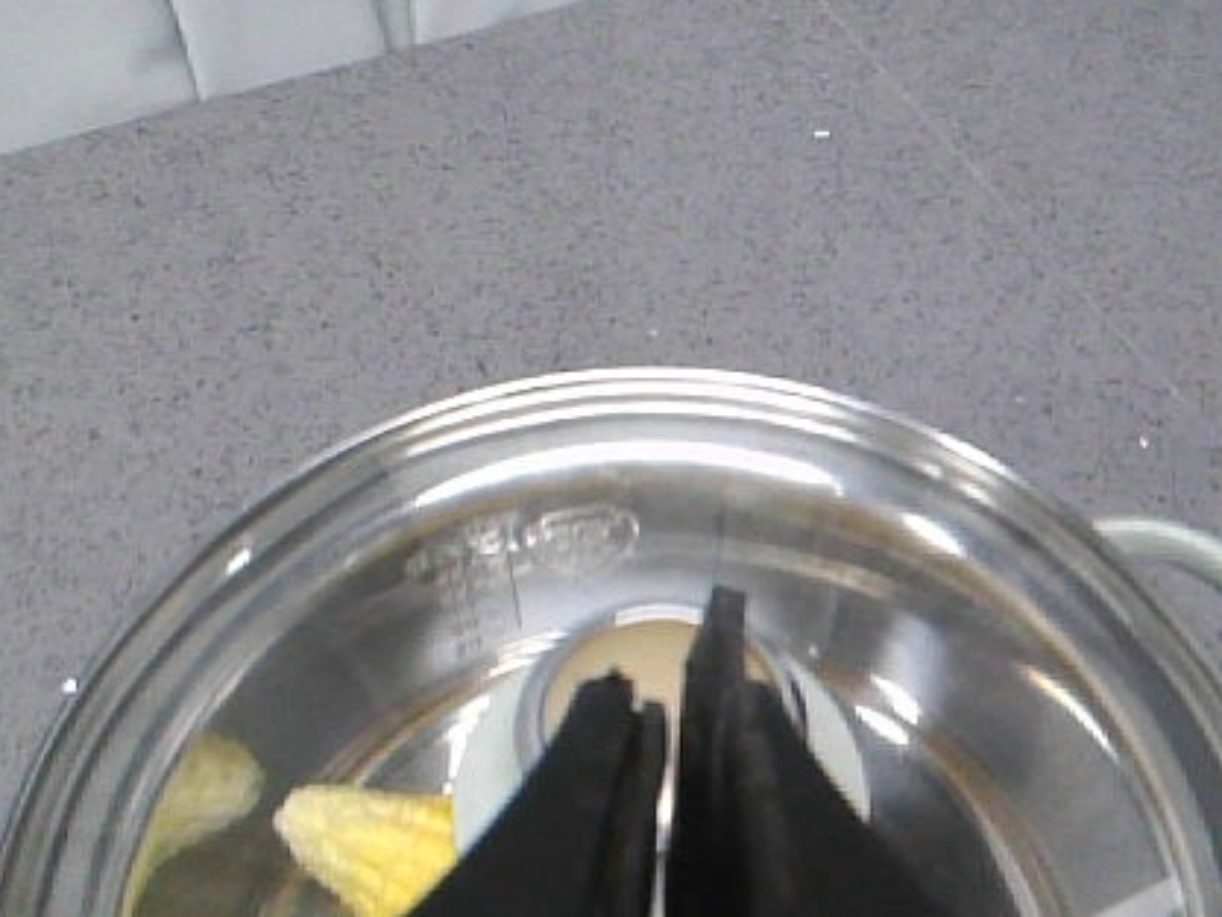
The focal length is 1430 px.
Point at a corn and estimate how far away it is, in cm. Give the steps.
Location: (379, 848)
Endpoints: (320, 881), (407, 794)
Size in the image = √((407 − 320)² + (881 − 794)²) = 123 px
True size ≈ 2.7 cm
Distance = focal length × true size / size in the image = 1430 × 2.7 / 123 = 31.4 cm
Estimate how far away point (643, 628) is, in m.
0.26
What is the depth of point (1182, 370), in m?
0.54
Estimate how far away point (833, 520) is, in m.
0.34
